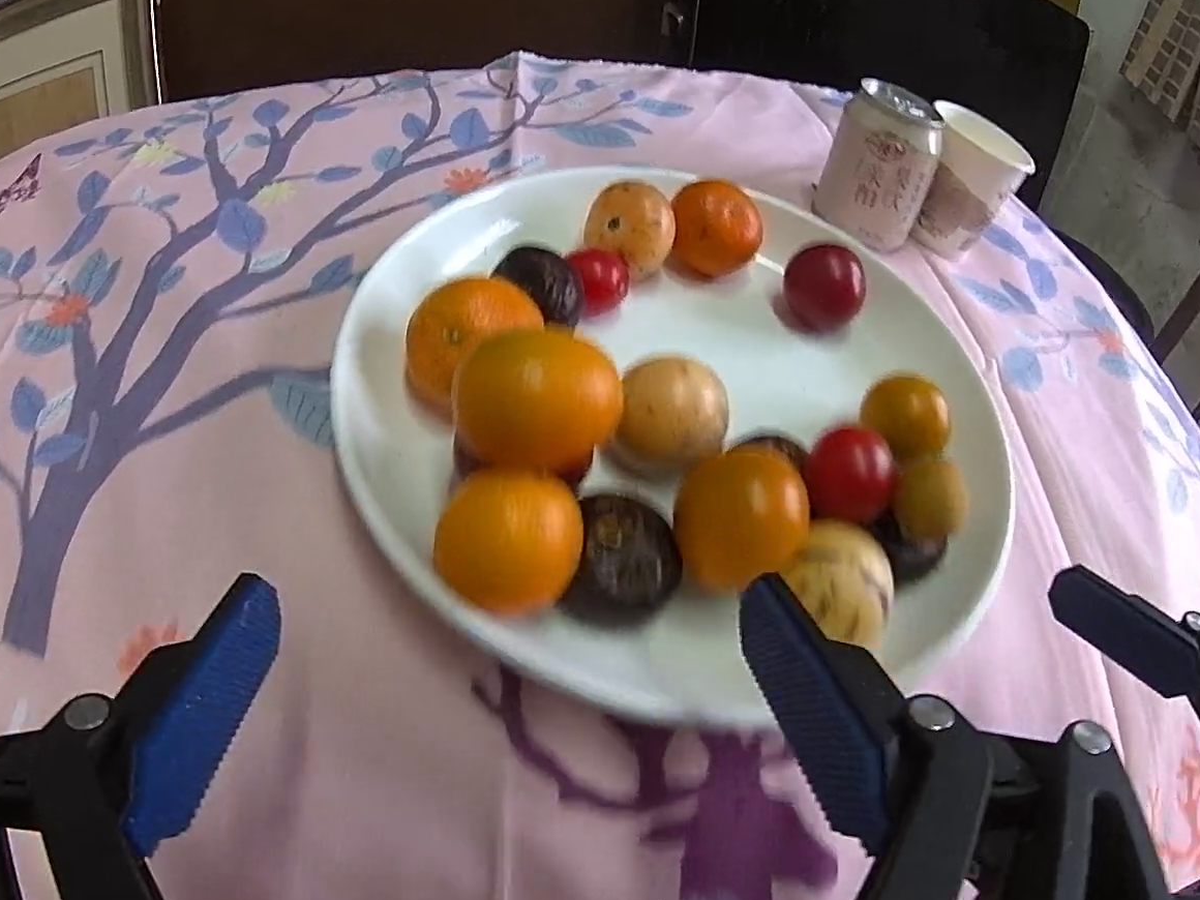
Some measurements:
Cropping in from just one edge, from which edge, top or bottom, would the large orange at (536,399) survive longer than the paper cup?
Top.
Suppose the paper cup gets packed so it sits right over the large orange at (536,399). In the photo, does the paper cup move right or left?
Left.
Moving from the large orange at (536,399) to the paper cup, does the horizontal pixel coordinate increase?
Yes.
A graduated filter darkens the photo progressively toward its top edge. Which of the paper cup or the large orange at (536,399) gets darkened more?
The paper cup.
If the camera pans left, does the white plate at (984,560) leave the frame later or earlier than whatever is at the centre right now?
Earlier.
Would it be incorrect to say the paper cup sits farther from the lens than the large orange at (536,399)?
No.
